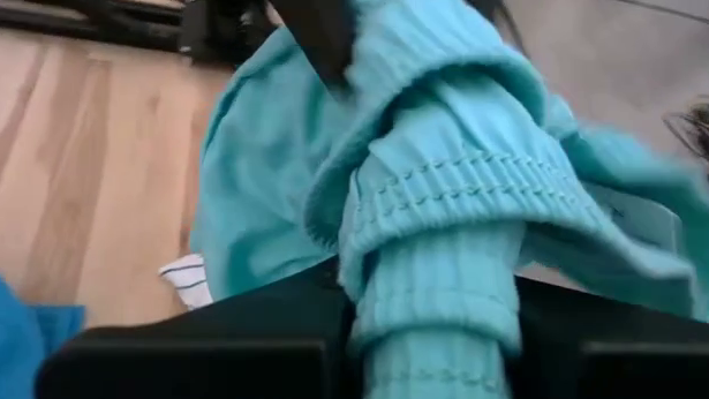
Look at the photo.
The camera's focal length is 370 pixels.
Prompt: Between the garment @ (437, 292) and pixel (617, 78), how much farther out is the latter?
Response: ~2.496 m

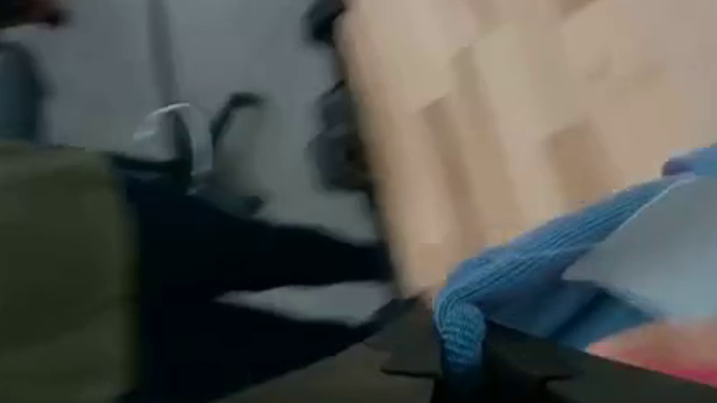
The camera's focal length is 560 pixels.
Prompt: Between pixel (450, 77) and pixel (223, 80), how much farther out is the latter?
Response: ~1.688 m

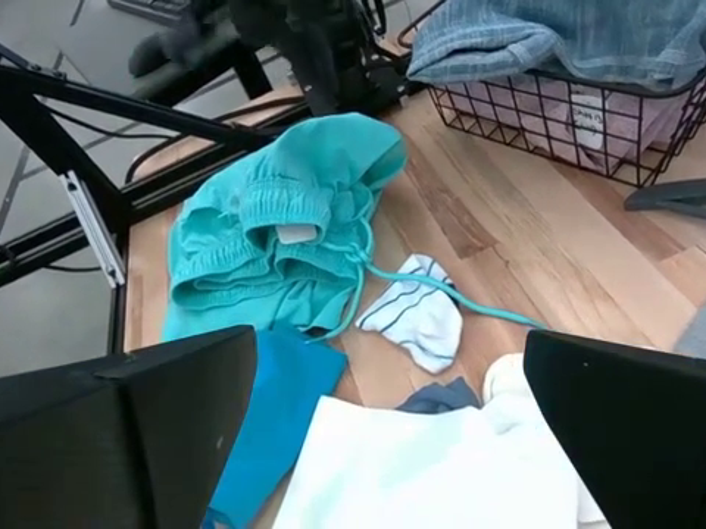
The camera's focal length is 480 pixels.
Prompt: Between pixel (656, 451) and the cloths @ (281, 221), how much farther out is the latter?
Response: ~0.346 m

